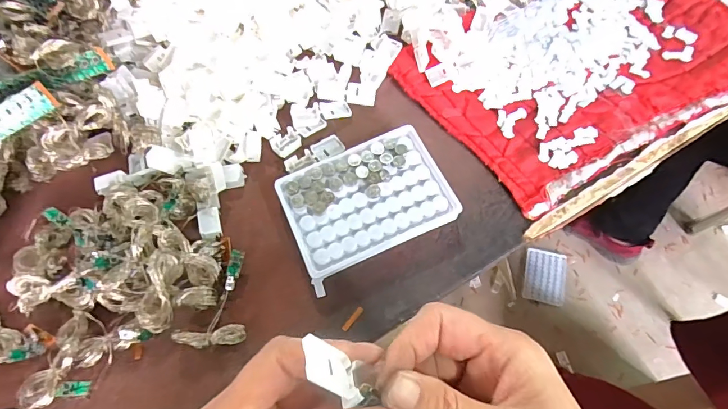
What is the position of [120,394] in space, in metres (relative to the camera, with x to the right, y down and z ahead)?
(-0.186, 0.145, 0.327)

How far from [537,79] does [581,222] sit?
74.1 cm

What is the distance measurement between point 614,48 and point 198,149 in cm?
40.2

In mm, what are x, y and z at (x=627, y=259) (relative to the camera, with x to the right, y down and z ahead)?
(629, 132, 1023)

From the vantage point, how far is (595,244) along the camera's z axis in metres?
1.05

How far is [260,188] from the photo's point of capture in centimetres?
39.1

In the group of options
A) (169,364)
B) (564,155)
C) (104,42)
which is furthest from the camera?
(104,42)

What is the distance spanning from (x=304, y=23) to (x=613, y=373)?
3.126 feet

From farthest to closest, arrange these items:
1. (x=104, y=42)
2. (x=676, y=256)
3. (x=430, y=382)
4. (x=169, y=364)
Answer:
(x=676, y=256), (x=104, y=42), (x=169, y=364), (x=430, y=382)

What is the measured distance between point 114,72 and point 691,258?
4.082ft

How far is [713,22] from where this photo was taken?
16.49 inches

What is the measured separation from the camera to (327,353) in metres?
0.18

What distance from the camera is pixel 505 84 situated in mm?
407

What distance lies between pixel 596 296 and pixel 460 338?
0.98 meters

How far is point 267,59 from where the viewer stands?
422 millimetres

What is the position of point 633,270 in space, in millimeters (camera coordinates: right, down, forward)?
(657, 161, 1043)

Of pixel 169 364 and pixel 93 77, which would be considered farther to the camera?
pixel 93 77

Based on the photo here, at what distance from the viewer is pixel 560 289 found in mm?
1028

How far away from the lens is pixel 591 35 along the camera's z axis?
422mm

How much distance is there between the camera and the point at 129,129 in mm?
391

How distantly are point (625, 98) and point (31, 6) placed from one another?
56.0 centimetres

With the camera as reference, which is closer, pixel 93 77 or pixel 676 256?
pixel 93 77

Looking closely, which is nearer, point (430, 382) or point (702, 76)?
point (430, 382)
